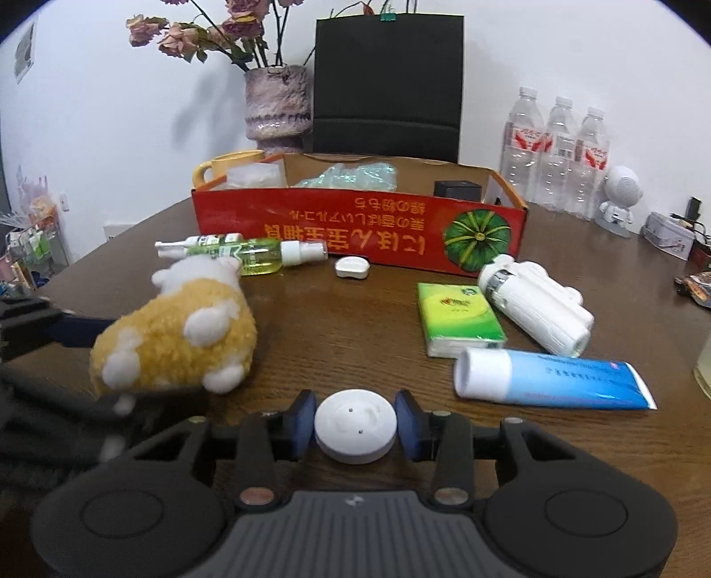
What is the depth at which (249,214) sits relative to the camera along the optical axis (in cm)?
30.0

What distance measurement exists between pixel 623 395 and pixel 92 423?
0.868 feet

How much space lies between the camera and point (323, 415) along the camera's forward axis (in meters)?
0.144

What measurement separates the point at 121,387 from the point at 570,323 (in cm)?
26.2

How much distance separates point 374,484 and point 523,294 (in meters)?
0.168

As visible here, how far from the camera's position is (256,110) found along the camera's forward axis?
502 mm

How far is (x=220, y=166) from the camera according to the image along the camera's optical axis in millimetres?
462

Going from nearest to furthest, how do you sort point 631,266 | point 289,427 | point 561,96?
point 289,427 → point 631,266 → point 561,96

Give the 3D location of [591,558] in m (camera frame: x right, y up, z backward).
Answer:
(0.038, -0.038, -0.032)

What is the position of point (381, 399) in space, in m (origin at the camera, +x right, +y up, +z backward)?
(0.011, -0.036, -0.146)

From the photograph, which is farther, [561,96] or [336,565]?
[561,96]

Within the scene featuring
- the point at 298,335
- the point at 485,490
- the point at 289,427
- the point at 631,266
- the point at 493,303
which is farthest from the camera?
the point at 631,266

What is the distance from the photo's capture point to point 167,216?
467mm

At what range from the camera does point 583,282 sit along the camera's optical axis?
11.63 inches

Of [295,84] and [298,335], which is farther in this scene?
[295,84]

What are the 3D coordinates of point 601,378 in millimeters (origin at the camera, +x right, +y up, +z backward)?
(153, -36, -162)

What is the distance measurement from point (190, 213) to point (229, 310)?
412mm

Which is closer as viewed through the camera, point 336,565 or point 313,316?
point 336,565

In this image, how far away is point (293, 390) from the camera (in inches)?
7.14

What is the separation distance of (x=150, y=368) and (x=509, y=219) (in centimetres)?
27.4

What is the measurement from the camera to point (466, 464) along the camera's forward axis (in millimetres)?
67

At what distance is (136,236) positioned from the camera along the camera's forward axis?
0.406m

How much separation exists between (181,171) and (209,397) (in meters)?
0.856
